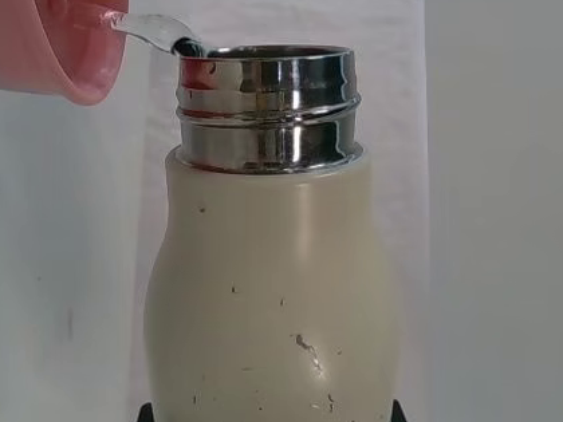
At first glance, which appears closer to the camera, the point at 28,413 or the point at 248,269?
the point at 248,269

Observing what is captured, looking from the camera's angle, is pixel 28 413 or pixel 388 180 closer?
pixel 28 413

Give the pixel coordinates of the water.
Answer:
(145,31)

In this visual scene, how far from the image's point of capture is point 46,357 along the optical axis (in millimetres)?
286

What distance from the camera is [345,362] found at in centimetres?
12.5

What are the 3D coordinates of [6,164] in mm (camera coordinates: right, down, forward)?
(-128, -22, 239)

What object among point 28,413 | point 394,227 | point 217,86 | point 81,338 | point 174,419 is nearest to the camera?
point 217,86

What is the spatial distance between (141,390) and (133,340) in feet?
0.20

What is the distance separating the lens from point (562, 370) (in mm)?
691

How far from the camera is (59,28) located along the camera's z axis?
127 mm

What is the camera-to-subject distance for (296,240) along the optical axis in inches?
4.51

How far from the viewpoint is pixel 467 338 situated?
689 mm

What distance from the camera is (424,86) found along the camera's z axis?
0.62 meters

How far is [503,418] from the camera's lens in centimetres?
69.4

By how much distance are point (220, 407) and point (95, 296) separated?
0.919 ft

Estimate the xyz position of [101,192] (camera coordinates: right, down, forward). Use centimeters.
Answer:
(-13.4, -1.4, 38.6)

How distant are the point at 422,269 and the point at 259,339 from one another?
1.580 feet

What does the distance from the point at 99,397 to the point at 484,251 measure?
0.50 metres
